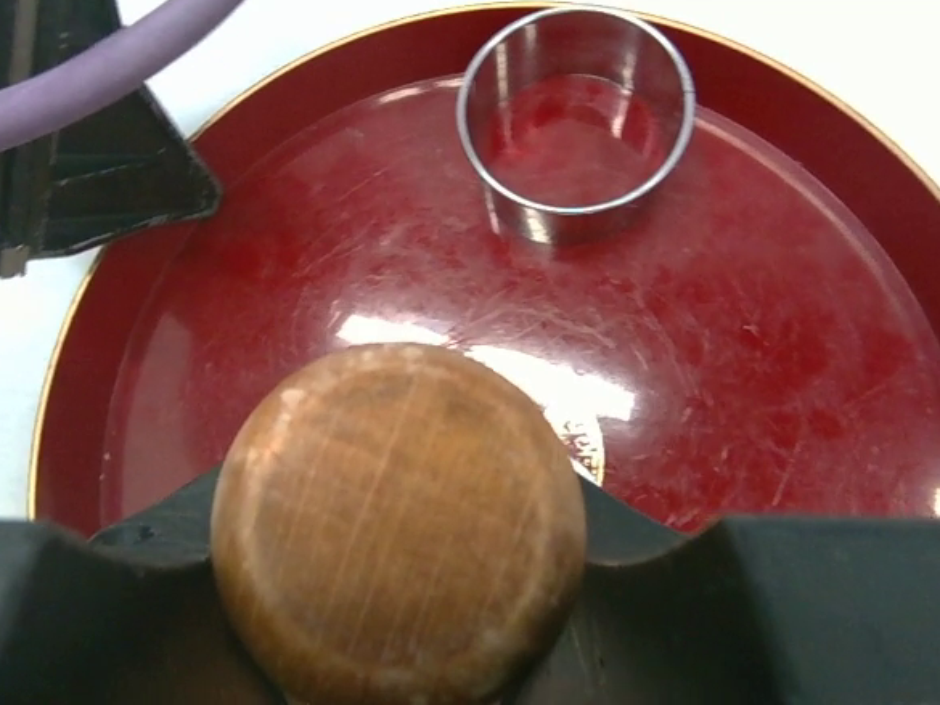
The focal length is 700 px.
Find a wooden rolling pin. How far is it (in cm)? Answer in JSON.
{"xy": [399, 519], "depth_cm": 7.1}
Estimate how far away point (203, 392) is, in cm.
25.2
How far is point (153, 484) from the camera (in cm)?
24.6
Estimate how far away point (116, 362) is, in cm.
25.4
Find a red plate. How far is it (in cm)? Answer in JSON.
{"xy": [768, 352], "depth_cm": 21.8}
